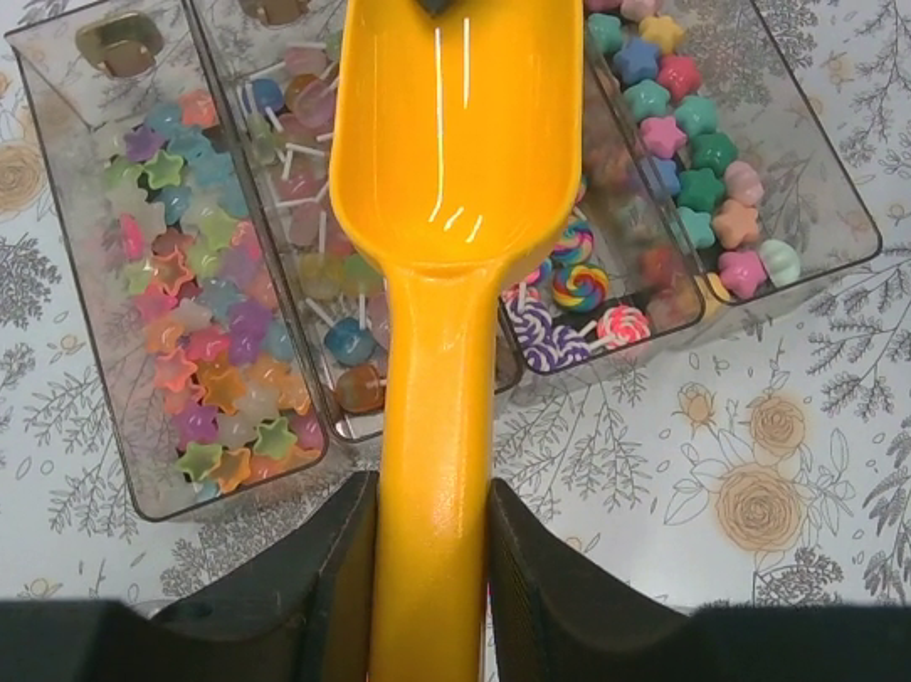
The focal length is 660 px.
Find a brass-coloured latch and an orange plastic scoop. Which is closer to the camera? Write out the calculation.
Brass-coloured latch: at (120, 46), depth ≈ 31.0 cm
Orange plastic scoop: at (456, 155), depth ≈ 17.6 cm
Comparison: 17.6 < 31.0
Answer: orange plastic scoop
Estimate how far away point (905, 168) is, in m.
0.340
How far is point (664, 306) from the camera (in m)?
0.301
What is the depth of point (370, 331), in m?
0.317
